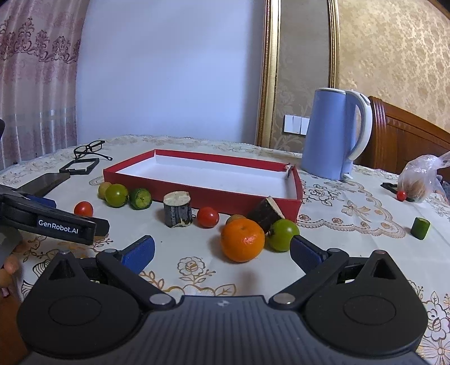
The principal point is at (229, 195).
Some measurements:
[request] The camera defines the axes x forward, y left, z up. What's the position of the blue kettle relative to it in cm?
[reply] (45.5, -26.8, 12.9)
[request] Find the dark wedge in the camera frame (x forward, y left, z up) and report its coordinates in cm.
[reply] (22.5, -4.7, -2.8)
